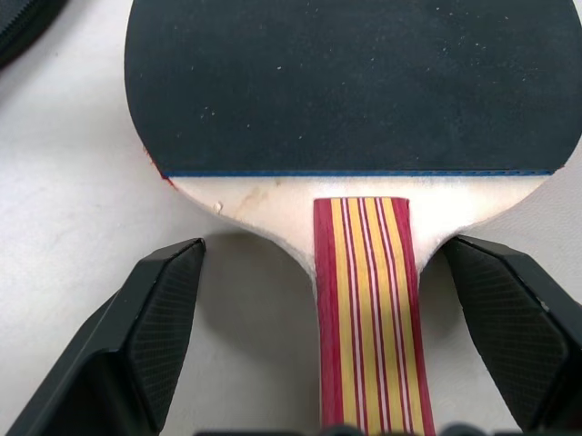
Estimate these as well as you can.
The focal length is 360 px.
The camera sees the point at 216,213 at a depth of 0.091 metres.
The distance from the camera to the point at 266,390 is 0.095 metres.
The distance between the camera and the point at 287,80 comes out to 0.096 metres.
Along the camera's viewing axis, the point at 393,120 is 0.096 metres out.
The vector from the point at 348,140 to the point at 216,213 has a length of 0.039 metres.
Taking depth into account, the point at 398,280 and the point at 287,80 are 0.059 metres apart.
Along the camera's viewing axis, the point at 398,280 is 0.079 metres out.
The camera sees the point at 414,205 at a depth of 0.091 metres.
